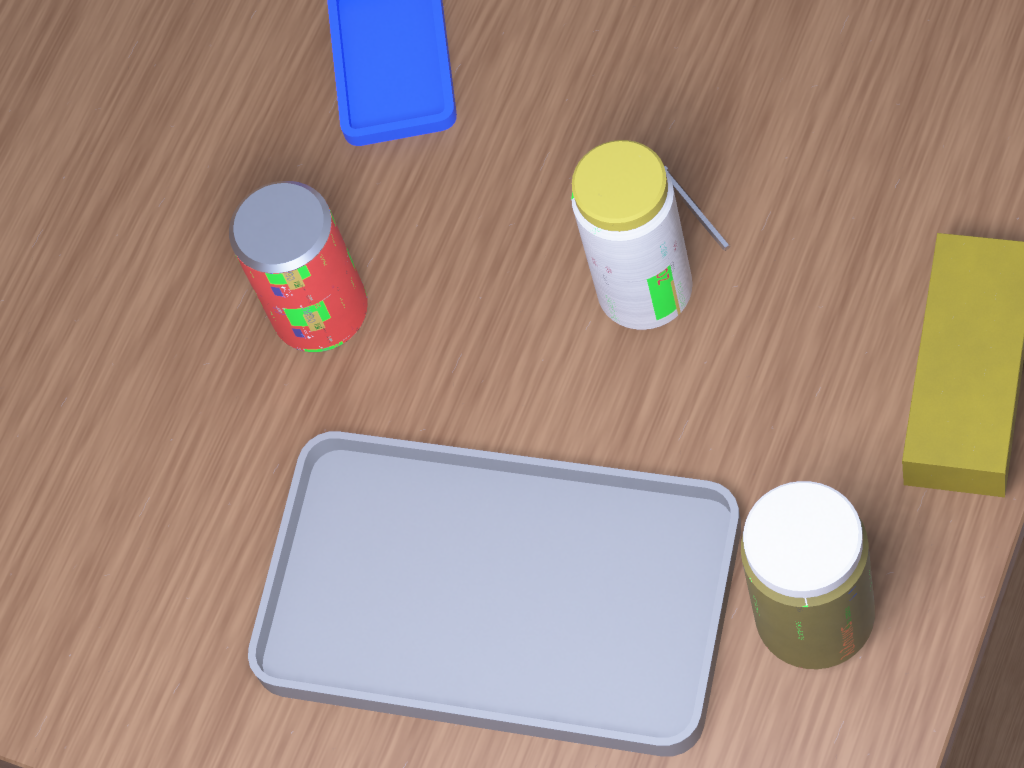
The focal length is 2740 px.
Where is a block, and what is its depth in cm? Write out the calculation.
Pixel: (968, 368)
Edge pixels: (951, 490), (986, 238)
Size in the image = √((986 − 951)² + (490 − 238)²) = 254 px
True size ≈ 16.5 cm
Depth = focal length × true size ÷ size in the image = 2740 × 16.5 ÷ 254 = 178.0 cm
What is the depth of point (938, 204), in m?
1.793
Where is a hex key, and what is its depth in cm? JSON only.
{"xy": [698, 213], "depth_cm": 181.2}
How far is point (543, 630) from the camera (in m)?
1.705
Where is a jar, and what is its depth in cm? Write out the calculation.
Pixel: (631, 234)
Edge pixels: (583, 246), (679, 222)
Size in the image = √((679 − 583)² + (246 − 222)²) = 99 px
True size ≈ 6.1 cm
Depth = focal length × true size ÷ size in the image = 2740 × 6.1 ÷ 99 = 168.8 cm
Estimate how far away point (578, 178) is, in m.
1.672
